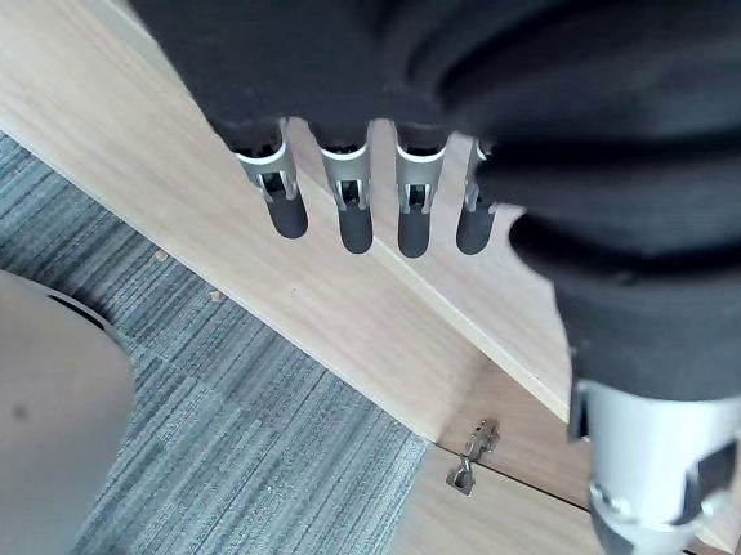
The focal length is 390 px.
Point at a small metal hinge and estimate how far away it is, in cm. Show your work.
Pixel: (481, 442)
Edges: (456, 490), (492, 419)
Size in the image = √((492 − 456)² + (490 − 419)²) = 80 px
Physical size ≈ 10.8 cm
Depth = focal length × physical size / size in the image = 390 × 10.8 / 80 = 52.6 cm
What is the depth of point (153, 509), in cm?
52.2
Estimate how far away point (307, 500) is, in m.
0.600
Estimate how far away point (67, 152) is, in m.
0.451
